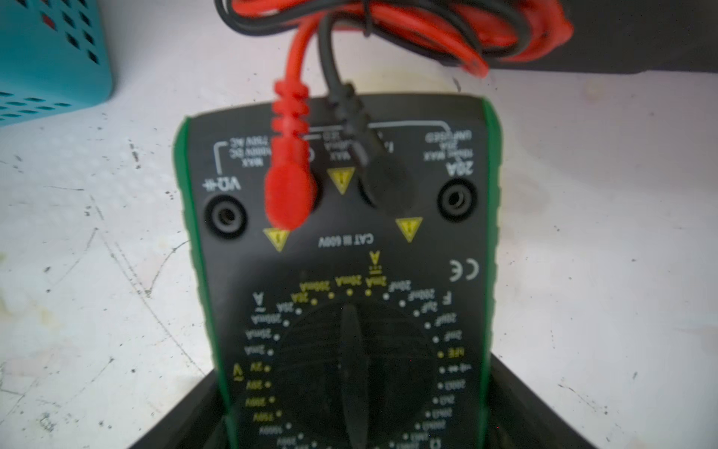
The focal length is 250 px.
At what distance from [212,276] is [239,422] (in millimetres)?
39

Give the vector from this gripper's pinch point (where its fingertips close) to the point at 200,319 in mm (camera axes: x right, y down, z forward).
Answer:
(-107, 13, 78)

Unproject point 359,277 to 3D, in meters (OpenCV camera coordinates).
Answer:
(0.001, 0.013, 0.063)

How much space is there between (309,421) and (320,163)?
0.208 feet

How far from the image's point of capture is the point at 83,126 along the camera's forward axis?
6.73 inches

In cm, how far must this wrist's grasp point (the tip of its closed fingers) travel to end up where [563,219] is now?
16.6

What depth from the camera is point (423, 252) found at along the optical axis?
0.062 metres

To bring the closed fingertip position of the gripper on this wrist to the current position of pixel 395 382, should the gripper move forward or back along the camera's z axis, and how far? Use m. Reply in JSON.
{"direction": "back", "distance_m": 0.029}

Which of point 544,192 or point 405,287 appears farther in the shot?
point 544,192

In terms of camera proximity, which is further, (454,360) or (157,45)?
(157,45)

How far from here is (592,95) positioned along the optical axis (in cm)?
16.8

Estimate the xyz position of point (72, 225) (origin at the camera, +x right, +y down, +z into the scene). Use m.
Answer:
(-0.195, 0.004, 0.173)

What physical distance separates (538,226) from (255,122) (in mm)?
186

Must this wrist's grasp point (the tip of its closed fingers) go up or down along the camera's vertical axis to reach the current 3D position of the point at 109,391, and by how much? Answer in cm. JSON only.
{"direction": "down", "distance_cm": 6.1}

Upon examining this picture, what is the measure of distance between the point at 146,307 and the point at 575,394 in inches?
11.82

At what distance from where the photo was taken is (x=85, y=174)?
6.76 inches

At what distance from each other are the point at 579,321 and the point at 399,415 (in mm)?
175

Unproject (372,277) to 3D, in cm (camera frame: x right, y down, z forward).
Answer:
(0.4, 1.3, 6.3)

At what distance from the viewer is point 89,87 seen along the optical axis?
14.9 cm

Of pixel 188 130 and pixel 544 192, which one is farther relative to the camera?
pixel 544 192

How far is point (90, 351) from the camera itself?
0.174m

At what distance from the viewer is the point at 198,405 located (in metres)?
0.066

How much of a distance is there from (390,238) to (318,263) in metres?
0.019

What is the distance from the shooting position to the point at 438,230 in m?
0.062

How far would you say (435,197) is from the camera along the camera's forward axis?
6.0cm
